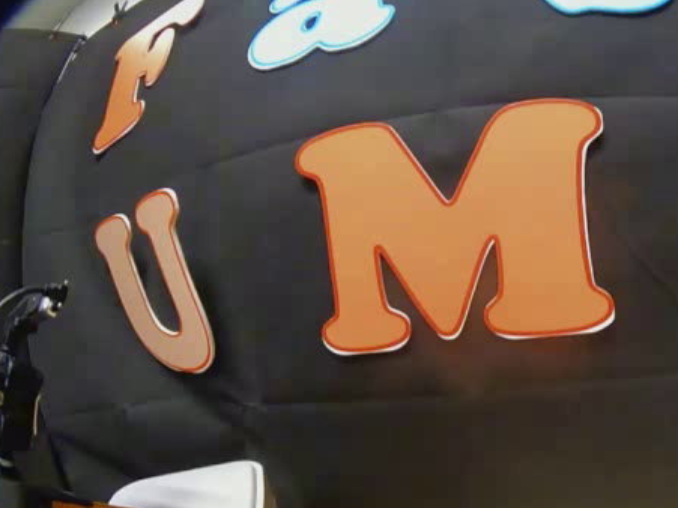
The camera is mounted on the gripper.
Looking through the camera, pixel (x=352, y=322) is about 61cm away.
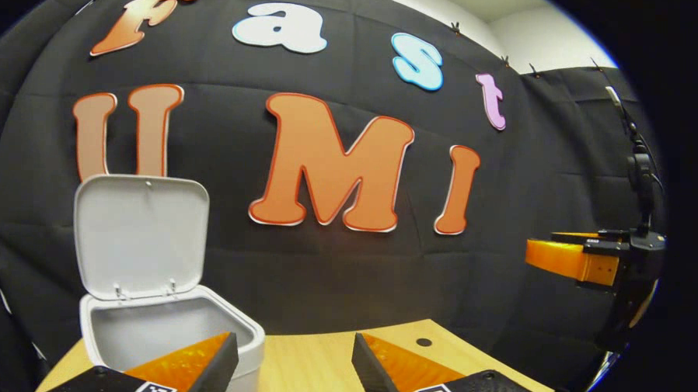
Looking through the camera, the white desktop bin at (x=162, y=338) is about 28cm away.
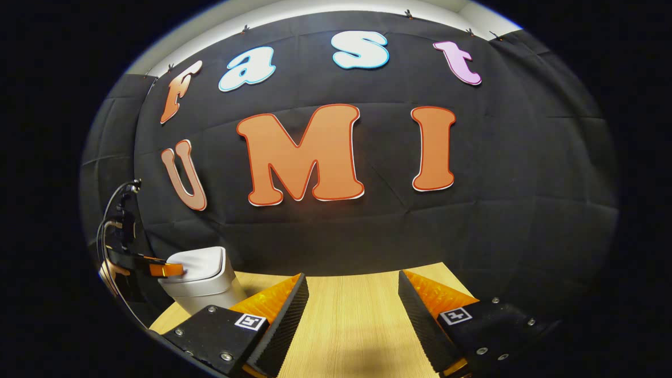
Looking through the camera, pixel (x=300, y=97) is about 48cm away.
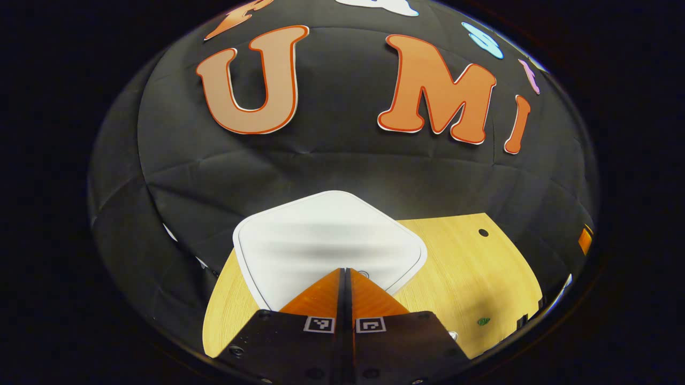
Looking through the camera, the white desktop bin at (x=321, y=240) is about 22cm away.
